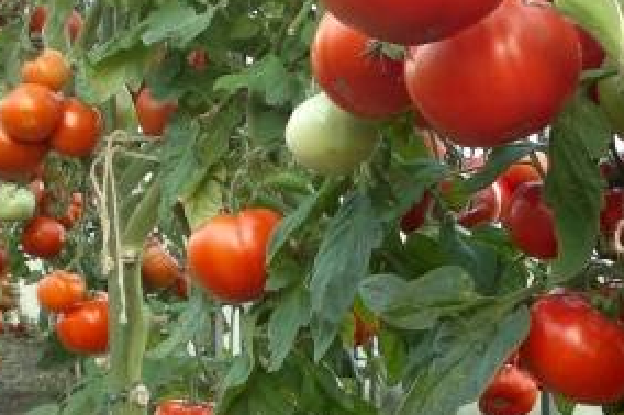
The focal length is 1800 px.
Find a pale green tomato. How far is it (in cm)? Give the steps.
Position in the image: (328, 137)
Edges: (286, 121), (372, 152)
Apparent span = √((372 - 286)² + (152 - 121)²) = 91 px
True span ≈ 5.0 cm
Depth = focal length · true span / apparent span = 1800 · 5.0 / 91 = 98.9 cm
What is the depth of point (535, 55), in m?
0.796
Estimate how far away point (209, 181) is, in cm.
131.1
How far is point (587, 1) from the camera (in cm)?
74.6
